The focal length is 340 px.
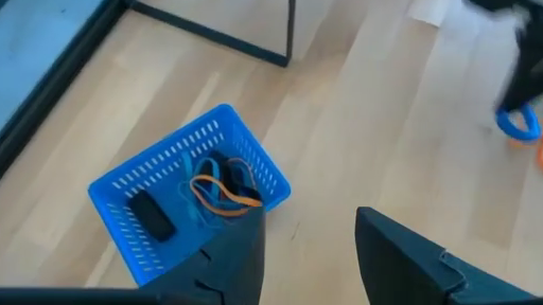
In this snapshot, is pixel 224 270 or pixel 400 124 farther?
pixel 400 124

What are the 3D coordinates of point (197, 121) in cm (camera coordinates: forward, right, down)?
(33.3, -7.1, -3.0)

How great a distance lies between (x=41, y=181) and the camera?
0.373 m

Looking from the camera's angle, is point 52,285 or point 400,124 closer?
point 52,285

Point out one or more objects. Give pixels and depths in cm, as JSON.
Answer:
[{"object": "blue tray", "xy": [191, 208], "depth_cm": 33.9}]

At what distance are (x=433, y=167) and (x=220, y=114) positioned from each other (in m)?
0.238

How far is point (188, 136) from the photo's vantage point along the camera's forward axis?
34.0cm

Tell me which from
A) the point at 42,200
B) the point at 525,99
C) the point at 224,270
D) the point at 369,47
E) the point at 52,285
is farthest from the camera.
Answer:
the point at 369,47

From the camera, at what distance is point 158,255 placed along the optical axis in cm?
33.8

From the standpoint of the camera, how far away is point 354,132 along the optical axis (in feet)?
1.280

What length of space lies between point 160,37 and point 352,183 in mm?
298

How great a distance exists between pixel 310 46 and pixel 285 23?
0.046m

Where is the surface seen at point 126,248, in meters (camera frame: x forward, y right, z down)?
(0.296, -0.125, 0.083)

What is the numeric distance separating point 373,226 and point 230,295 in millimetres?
42

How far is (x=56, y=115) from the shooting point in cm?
40.1

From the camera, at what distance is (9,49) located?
1498mm

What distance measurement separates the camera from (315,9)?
0.454 meters

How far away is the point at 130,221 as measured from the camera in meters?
0.337
